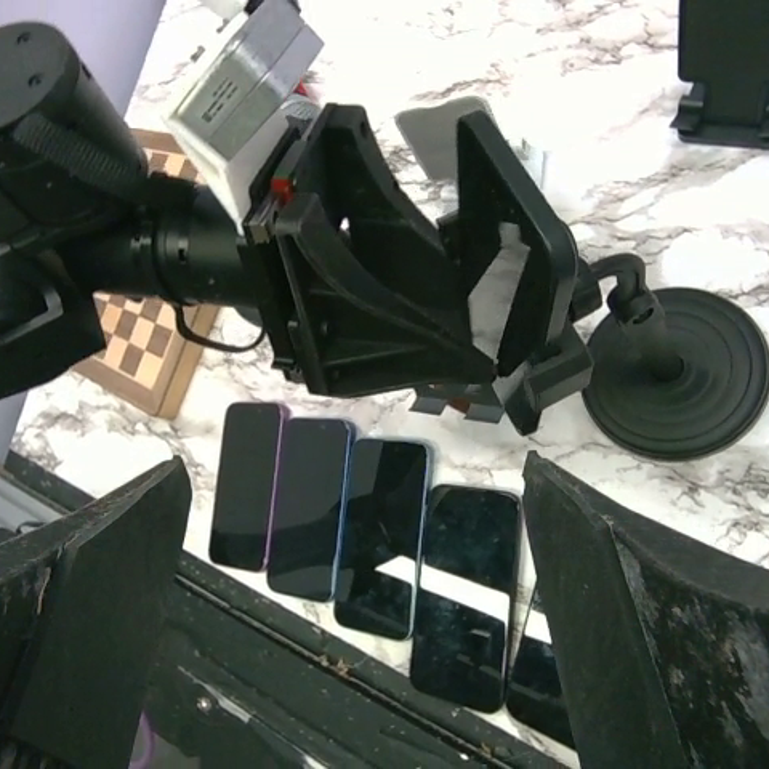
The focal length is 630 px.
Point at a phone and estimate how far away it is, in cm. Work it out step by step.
Pixel: (388, 476)
Edge pixels: (371, 633), (392, 440)
Size in the image = sqrt((392 - 371)^2 + (633 - 440)^2) = 194 px
Actual size: about 14.5 cm
Depth = focal length * actual size / size in the image = 630 * 14.5 / 194 = 47.1 cm
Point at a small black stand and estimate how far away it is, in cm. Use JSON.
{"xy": [752, 55], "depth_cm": 36.5}
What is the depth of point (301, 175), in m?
0.24
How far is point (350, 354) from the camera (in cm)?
28.0
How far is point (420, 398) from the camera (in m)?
0.46
